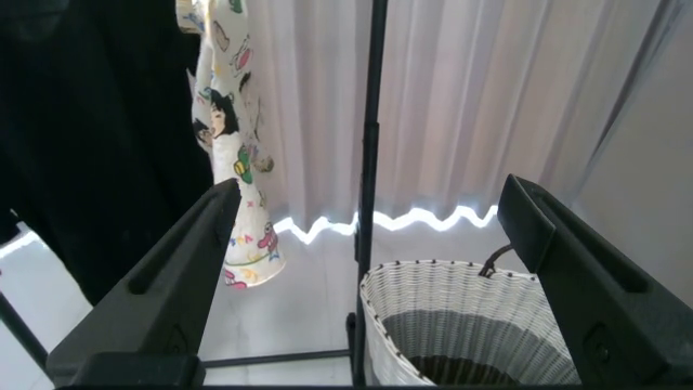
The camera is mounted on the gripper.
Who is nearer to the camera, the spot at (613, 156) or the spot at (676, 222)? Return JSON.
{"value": "spot at (676, 222)"}
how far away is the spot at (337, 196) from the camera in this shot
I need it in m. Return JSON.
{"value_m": 1.45}
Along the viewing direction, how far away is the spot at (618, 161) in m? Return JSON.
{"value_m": 1.21}
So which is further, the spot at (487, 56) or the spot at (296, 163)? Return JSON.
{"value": "spot at (296, 163)"}
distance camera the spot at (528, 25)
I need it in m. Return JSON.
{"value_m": 1.12}
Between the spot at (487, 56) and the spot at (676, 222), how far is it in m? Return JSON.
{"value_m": 0.75}
